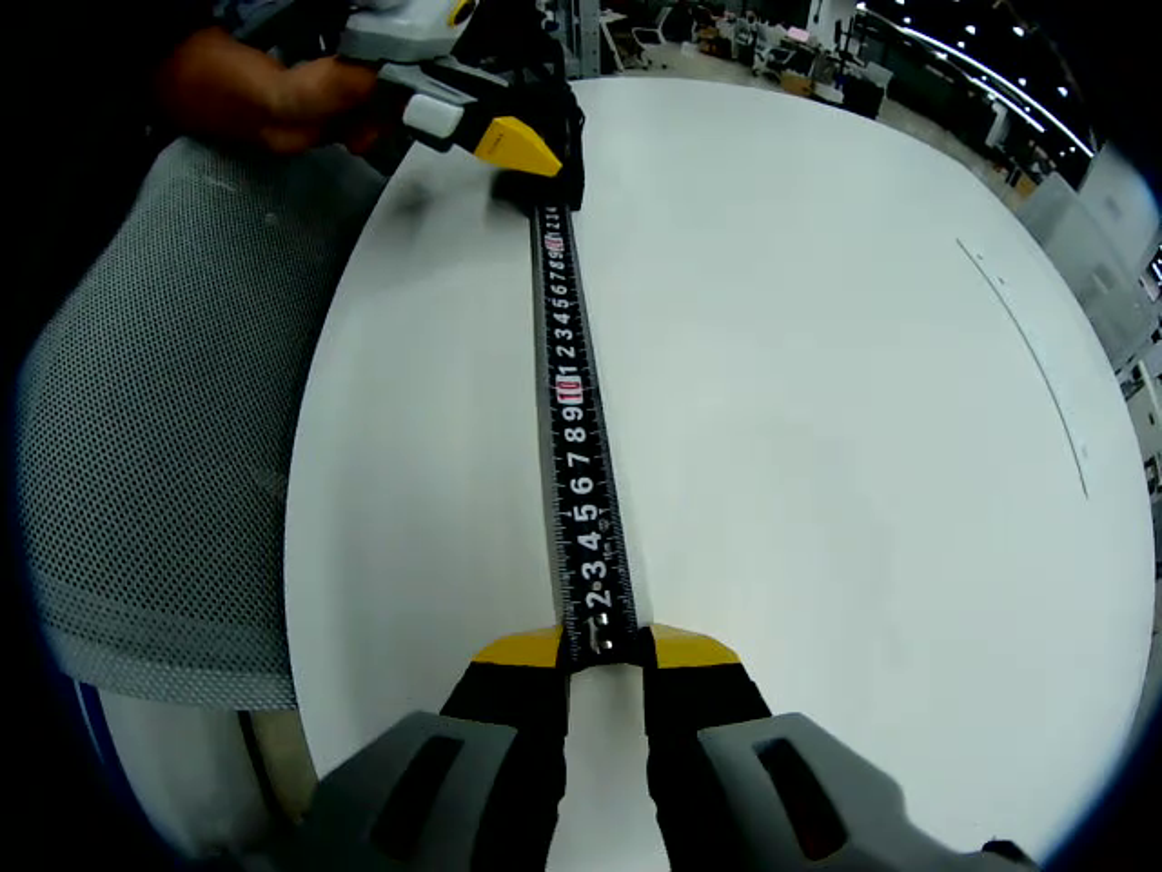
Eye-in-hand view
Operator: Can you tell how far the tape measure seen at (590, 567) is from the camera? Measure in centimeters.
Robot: Looking through the camera, the tape measure seen at (590, 567) is about 12.1 centimeters away.
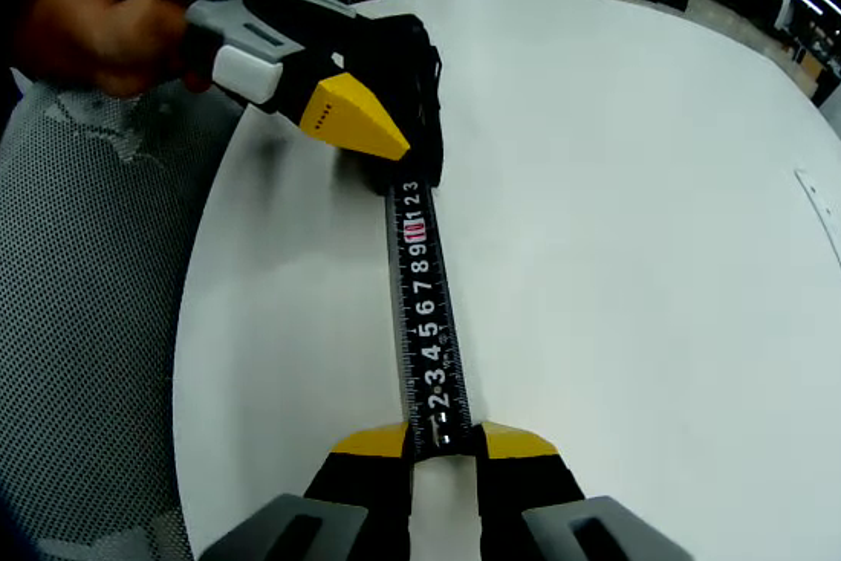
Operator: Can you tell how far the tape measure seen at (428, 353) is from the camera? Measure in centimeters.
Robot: Looking through the camera, the tape measure seen at (428, 353) is about 12.5 centimeters away.
